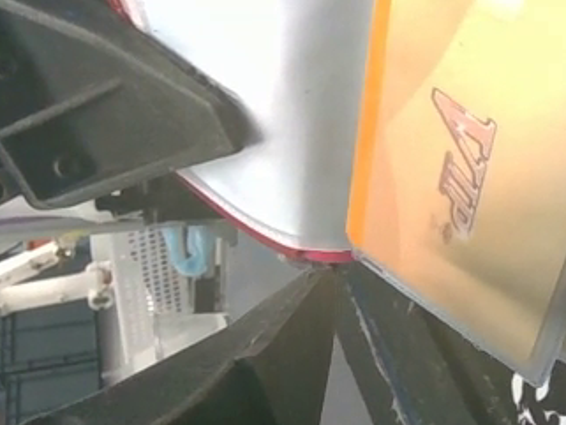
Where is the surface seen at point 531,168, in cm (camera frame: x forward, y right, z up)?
(13.2, 4.5, 0.8)

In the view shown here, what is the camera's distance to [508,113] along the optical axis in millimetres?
132

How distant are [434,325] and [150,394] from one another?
0.34 m

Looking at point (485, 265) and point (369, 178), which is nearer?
point (485, 265)

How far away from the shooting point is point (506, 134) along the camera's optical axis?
13.4 cm

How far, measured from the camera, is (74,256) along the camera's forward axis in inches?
64.23

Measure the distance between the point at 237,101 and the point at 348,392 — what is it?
42.8 cm

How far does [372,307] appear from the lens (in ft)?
1.65

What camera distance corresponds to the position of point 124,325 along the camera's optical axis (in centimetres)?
121.0

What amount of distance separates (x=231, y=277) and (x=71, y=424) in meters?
0.95

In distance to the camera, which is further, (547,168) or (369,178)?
(369,178)

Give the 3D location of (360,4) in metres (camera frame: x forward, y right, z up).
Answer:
(0.150, 0.015, 0.041)

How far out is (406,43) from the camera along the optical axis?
0.15m

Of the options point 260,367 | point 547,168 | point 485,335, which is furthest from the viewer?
point 485,335

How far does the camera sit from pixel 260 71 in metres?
0.16

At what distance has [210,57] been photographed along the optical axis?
172mm

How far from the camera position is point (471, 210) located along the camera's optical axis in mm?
147

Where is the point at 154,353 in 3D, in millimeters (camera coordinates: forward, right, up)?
(1148, -171, -197)

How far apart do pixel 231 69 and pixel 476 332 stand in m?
0.08

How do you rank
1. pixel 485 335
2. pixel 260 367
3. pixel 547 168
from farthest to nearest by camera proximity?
pixel 485 335 → pixel 547 168 → pixel 260 367

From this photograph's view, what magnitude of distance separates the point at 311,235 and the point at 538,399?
0.546 ft

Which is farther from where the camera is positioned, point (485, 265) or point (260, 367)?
point (485, 265)

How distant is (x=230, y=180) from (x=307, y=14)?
0.175ft
